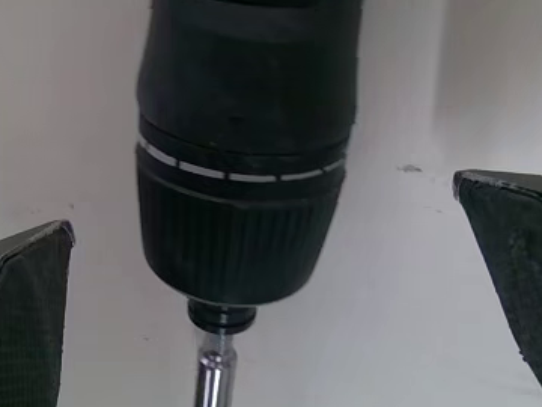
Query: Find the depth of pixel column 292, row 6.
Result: The z-distance from the camera to pixel column 292, row 6 is 3.3 in.
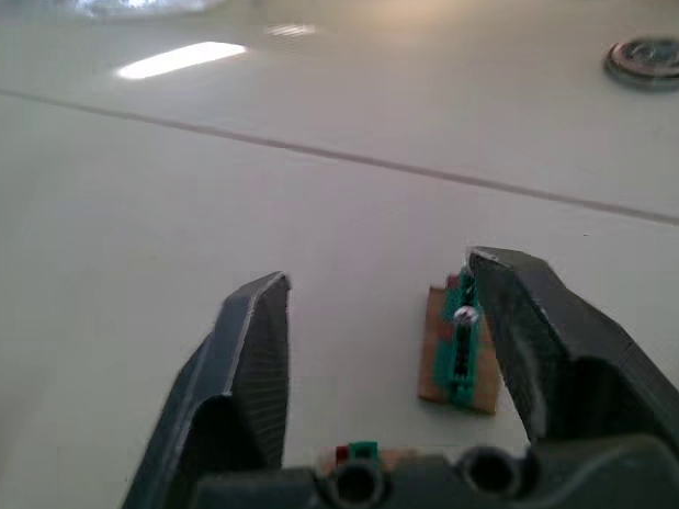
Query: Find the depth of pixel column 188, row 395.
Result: The z-distance from the camera to pixel column 188, row 395 is 2.5 in.
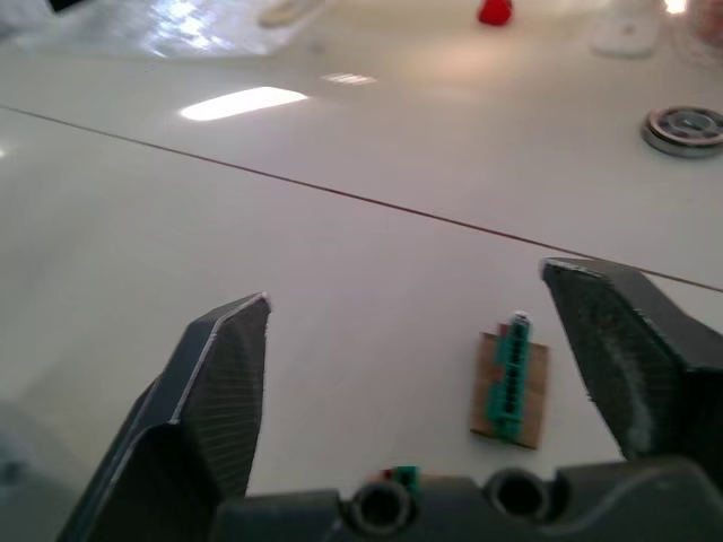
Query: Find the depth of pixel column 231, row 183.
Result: The z-distance from the camera to pixel column 231, row 183 is 11.2 in.
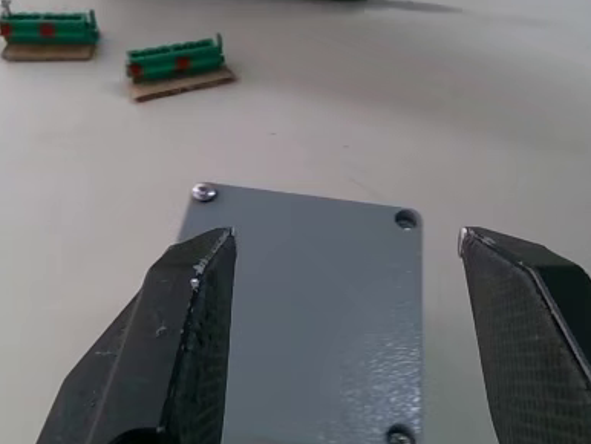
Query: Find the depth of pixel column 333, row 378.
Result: The z-distance from the camera to pixel column 333, row 378 is 5.9 in.
